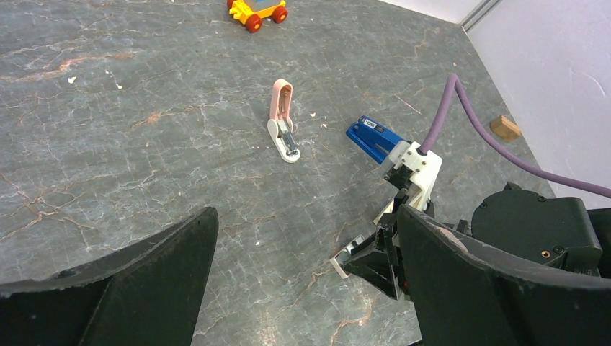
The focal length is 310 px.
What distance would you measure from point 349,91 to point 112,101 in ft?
1.197

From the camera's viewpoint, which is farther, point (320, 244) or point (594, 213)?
point (320, 244)

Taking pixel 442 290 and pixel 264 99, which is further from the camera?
pixel 264 99

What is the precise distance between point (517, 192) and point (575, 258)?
0.167 feet

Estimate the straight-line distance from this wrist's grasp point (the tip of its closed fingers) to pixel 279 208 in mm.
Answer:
258

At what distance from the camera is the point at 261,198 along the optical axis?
39.8 centimetres

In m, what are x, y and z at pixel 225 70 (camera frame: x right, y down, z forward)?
(-0.125, -0.154, 0.462)

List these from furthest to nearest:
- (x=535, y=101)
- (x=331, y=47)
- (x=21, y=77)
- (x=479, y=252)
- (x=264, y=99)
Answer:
(x=535, y=101) → (x=331, y=47) → (x=264, y=99) → (x=21, y=77) → (x=479, y=252)

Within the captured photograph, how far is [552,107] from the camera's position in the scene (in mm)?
751

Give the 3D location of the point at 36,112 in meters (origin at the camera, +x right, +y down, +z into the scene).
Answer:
(-0.292, -0.066, 0.329)

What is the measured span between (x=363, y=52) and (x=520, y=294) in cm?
63.4

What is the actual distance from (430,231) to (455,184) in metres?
0.519

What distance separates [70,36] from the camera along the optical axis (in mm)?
380

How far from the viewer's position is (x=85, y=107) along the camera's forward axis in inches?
13.87

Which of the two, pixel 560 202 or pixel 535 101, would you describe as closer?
pixel 560 202

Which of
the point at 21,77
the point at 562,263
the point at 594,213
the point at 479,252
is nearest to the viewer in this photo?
the point at 479,252

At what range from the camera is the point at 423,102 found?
64.5 centimetres

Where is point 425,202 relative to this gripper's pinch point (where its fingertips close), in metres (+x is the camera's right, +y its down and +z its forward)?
(0.113, 0.009, 0.151)

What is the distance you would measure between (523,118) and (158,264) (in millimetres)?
950

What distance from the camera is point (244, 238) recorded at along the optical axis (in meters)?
0.367

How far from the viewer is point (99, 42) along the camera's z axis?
1.292 ft

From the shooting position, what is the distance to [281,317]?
347mm

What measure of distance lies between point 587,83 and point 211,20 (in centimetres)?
80.4

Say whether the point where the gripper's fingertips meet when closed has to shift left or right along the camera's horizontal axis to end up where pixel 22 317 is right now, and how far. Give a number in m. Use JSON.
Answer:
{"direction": "left", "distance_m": 0.045}

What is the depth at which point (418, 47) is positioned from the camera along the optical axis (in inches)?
29.10

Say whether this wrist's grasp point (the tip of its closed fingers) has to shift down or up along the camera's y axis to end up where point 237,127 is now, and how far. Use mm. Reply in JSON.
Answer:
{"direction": "up", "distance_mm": 82}

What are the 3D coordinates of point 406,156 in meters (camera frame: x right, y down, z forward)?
(0.081, -0.015, 0.264)
